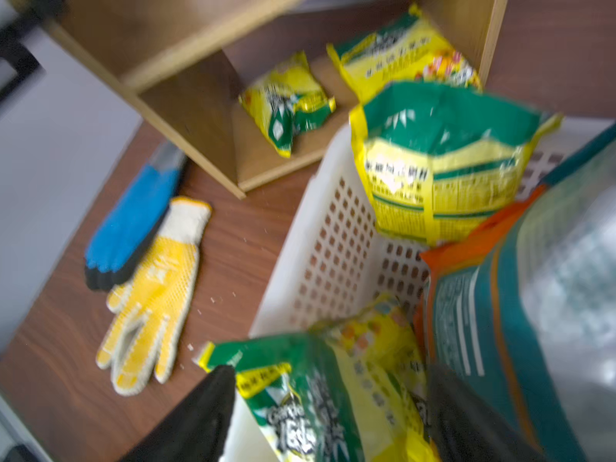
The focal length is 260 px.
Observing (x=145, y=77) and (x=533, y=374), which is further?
(x=145, y=77)

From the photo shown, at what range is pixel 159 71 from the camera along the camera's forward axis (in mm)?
212

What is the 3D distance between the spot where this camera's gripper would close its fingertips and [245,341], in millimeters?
58

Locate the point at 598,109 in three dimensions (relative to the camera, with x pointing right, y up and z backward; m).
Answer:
(0.296, 0.115, -0.254)

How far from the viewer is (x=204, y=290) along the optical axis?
33.0cm

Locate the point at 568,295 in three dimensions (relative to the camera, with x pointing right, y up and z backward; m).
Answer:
(0.084, -0.019, -0.080)

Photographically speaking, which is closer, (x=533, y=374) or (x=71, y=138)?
(x=533, y=374)

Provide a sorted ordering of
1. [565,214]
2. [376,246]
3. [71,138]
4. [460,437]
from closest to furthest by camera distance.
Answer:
[460,437], [565,214], [376,246], [71,138]

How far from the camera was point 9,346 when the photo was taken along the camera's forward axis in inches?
16.79

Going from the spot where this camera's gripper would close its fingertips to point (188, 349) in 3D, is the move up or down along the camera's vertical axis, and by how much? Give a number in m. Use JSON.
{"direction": "down", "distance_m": 0.079}

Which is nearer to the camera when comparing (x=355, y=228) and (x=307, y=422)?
(x=307, y=422)

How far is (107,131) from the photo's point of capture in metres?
0.539

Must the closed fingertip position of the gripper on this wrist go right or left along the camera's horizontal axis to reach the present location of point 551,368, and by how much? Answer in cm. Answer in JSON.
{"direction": "right", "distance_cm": 7.8}

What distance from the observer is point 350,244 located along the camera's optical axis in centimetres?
23.5

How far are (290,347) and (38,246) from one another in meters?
0.609

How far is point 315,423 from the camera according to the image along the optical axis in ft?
0.386

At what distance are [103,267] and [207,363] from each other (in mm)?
342

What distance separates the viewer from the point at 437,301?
16.4cm

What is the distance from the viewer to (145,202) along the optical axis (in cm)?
39.4

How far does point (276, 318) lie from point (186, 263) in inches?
8.43

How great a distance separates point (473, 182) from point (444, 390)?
0.420 ft

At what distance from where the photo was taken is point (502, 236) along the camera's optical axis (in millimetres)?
128

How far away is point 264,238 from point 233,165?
10.9 centimetres

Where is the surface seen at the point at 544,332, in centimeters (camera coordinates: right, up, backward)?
(8.1, -3.2, -8.6)

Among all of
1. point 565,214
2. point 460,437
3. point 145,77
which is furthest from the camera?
point 145,77

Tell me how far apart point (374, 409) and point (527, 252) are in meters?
0.099

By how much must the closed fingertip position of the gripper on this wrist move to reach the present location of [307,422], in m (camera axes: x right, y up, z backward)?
(-0.004, -0.034, -0.027)
